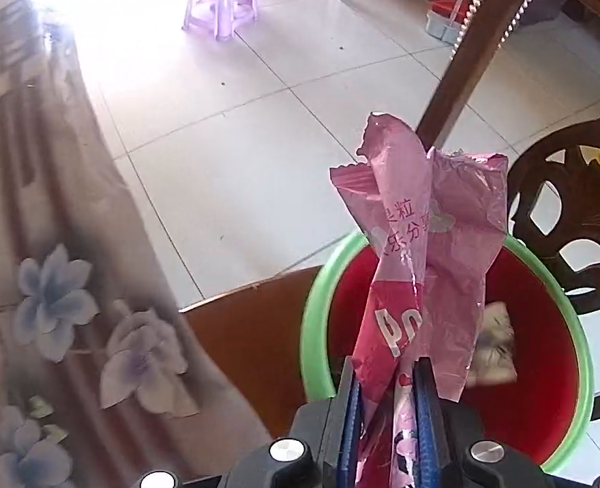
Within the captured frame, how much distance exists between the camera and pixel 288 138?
4.082 ft

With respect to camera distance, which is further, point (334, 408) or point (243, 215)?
point (243, 215)

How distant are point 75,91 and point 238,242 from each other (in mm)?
767

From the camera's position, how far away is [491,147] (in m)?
1.325

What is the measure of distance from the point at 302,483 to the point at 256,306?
46.5 cm

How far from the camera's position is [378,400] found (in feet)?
0.326

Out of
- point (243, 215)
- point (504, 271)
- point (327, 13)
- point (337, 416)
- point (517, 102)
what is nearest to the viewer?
point (337, 416)

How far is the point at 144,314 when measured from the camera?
202 millimetres

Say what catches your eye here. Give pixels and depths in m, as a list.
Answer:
- bin (320, 301): 0.283 m
- pink foil snack wrapper (429, 246): 0.105 m

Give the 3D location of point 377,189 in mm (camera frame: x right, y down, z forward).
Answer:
(19, -14, 102)

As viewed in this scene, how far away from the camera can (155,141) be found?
119.9cm

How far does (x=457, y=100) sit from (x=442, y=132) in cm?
4.3

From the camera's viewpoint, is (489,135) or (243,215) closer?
(243,215)

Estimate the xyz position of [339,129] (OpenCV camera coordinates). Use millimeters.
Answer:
(114, -359, 1282)

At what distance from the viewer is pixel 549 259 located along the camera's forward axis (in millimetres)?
341

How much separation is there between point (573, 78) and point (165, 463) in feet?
7.581

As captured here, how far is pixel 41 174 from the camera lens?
23.4cm

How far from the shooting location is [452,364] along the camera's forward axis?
0.110 m
